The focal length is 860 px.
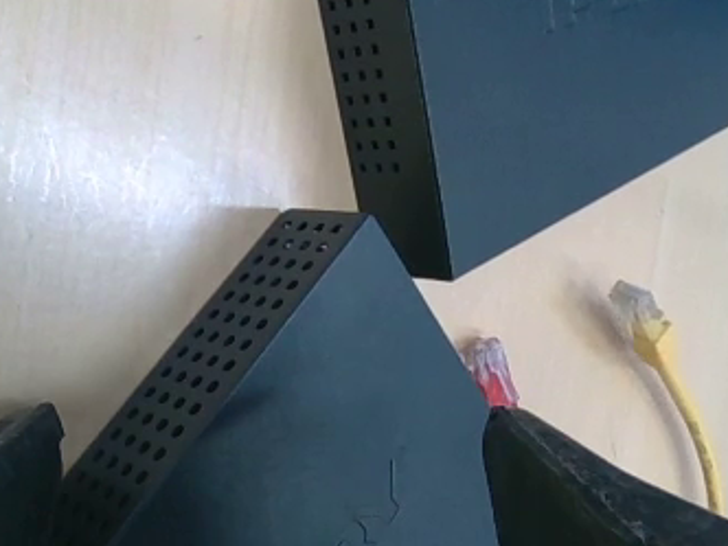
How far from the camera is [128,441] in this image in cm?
14.9

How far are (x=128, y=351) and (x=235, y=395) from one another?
0.084ft

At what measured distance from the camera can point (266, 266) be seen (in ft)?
0.552

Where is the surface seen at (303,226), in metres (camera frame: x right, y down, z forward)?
(-0.012, -0.009, 0.173)

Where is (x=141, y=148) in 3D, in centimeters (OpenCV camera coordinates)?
(-4.1, -2.3, 15.6)

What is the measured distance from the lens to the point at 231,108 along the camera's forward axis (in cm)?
17.0

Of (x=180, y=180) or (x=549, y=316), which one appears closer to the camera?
(x=180, y=180)

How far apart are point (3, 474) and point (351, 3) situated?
0.116m

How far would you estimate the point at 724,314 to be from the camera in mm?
346

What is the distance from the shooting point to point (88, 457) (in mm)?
150

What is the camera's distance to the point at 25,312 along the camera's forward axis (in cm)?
14.2

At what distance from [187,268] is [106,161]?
0.086 feet

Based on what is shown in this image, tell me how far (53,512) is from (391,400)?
0.227 feet

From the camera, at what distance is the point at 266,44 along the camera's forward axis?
0.574 feet

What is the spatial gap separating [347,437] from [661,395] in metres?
0.186

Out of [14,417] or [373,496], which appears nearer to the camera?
[14,417]

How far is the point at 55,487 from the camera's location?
0.139 meters

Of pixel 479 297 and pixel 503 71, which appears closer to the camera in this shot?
pixel 503 71

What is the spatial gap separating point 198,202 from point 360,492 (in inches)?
2.59

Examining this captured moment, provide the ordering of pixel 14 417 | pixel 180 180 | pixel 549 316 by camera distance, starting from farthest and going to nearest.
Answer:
pixel 549 316 → pixel 180 180 → pixel 14 417

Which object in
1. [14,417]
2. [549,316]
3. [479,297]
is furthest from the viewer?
[549,316]

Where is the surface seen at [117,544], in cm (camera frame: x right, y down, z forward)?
(-3.9, 4.3, 13.2)

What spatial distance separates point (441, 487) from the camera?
0.189 metres
